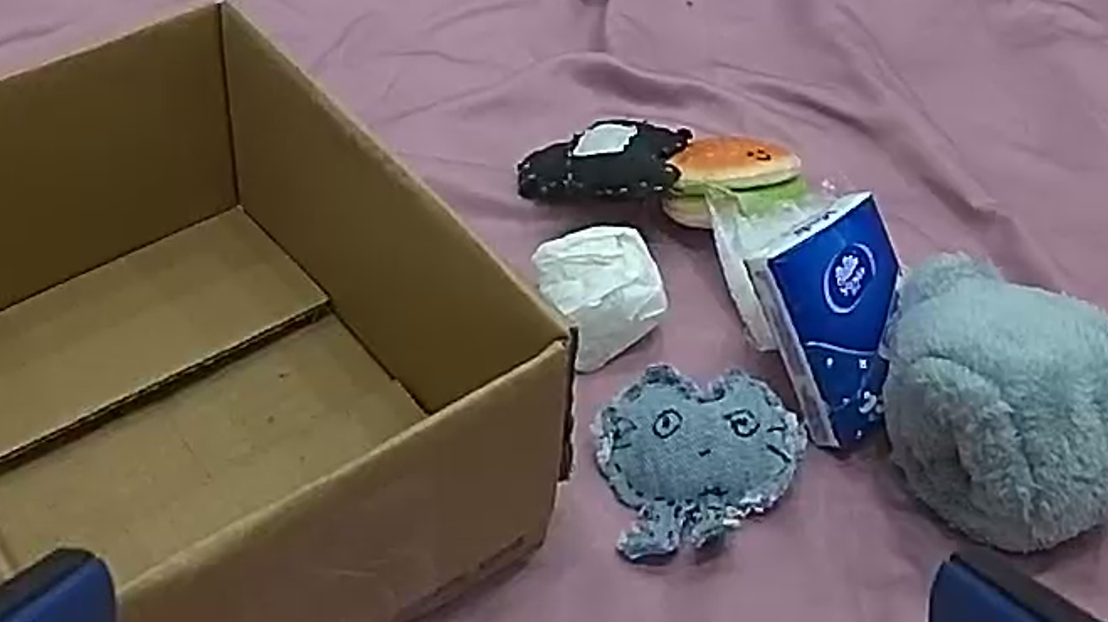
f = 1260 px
Q1. If a flashlight at the fluffy blue-grey plush seen at (1023, 426) were aimed straight at the burger plush seen at (728, 168), which way across the photo would its beam point, left or right?
A1. left

Q2. After turning the picture upside down, would the burger plush seen at (728, 168) end up nearer the top edge than the fluffy blue-grey plush seen at (1023, 426)?
A2. no

Q3. Turn the image a quarter turn anticlockwise: which of the fluffy blue-grey plush seen at (1023, 426) or the black plush seen at (601, 162) is then nearer the left-hand edge?
A3. the black plush

Q4. Asked to hand over the right-hand one of the two as seen in the picture, which would you give, the fluffy blue-grey plush seen at (1023, 426) or the blue tissue pack?
A4. the fluffy blue-grey plush

